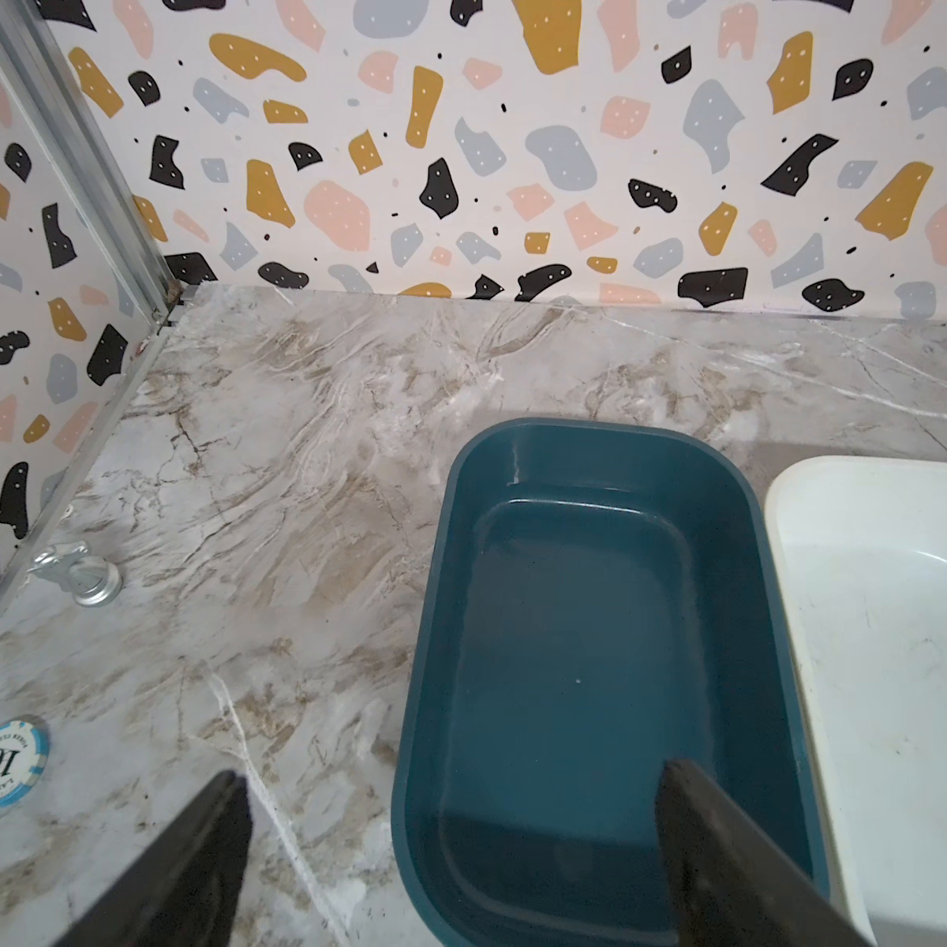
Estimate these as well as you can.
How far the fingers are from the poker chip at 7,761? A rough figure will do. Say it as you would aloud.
thirty-one centimetres
